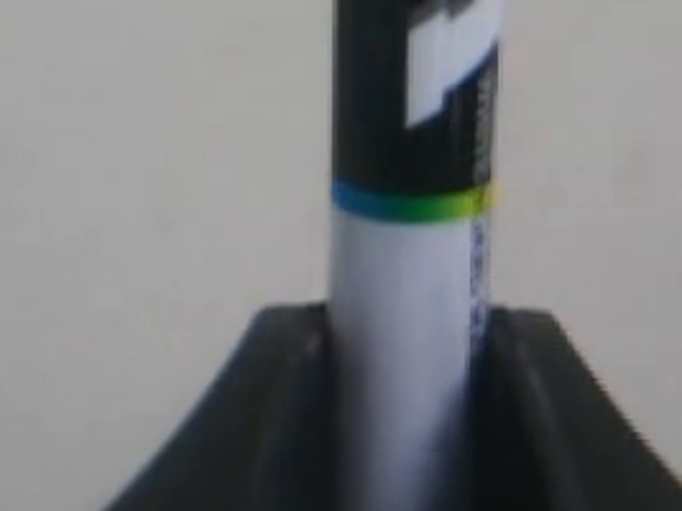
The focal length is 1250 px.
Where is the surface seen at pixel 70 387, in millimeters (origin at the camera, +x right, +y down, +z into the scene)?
(-51, 24, 246)

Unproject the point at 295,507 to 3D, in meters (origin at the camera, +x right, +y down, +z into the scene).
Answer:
(-0.003, 0.017, 0.091)

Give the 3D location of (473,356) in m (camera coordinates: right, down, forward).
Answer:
(0.011, 0.008, 0.106)

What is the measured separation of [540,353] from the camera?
0.349 ft

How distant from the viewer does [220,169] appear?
234mm

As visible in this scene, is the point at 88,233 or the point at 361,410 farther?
the point at 88,233

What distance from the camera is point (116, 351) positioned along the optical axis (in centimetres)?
24.2

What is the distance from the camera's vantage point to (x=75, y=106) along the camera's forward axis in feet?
0.80

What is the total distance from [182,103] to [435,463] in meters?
0.14

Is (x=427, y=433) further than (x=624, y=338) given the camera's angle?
No

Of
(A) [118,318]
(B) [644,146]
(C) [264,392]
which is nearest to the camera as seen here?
(C) [264,392]

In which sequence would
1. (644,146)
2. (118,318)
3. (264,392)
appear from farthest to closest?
1. (118,318)
2. (644,146)
3. (264,392)

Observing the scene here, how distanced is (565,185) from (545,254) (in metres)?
0.01

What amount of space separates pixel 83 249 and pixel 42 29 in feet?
0.14

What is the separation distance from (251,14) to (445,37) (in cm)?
14.3

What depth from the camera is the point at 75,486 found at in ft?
0.81

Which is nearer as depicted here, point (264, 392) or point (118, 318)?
point (264, 392)

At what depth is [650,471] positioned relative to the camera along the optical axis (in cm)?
9.0

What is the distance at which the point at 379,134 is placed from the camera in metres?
0.10

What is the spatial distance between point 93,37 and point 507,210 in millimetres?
87

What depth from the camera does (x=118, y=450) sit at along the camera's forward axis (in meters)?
0.24

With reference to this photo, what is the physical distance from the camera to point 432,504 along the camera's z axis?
107mm
